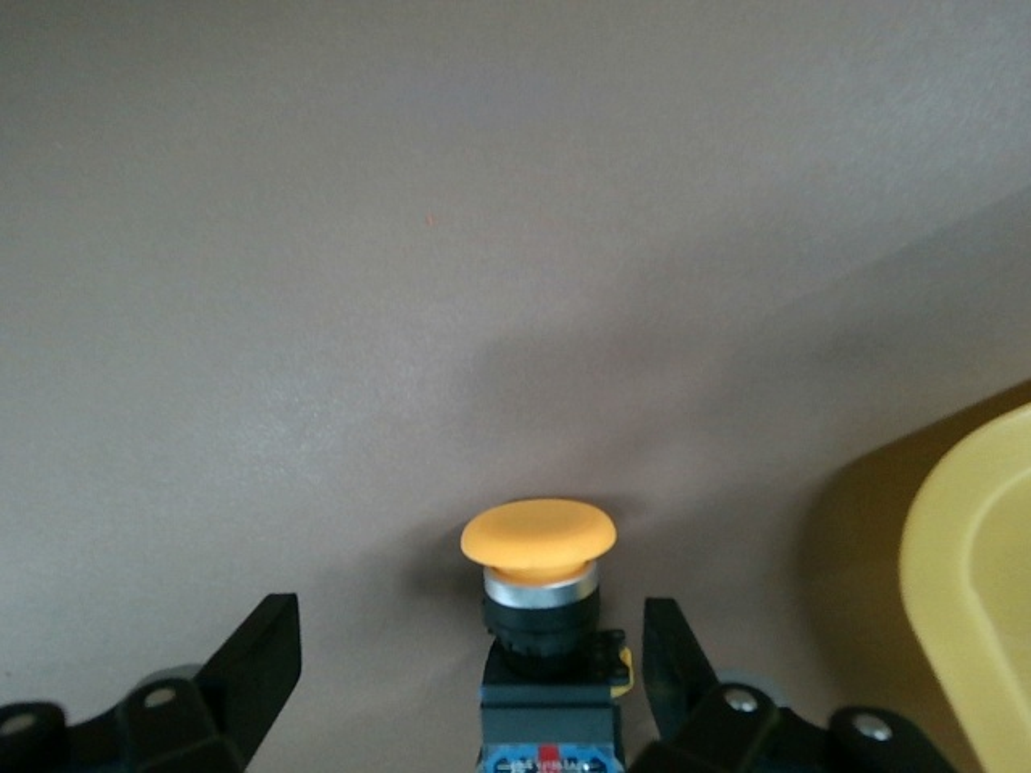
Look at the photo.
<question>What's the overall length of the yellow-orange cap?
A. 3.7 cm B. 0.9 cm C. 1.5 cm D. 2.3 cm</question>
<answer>A</answer>
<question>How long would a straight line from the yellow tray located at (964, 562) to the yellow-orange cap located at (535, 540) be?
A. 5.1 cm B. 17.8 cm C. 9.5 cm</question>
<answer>C</answer>
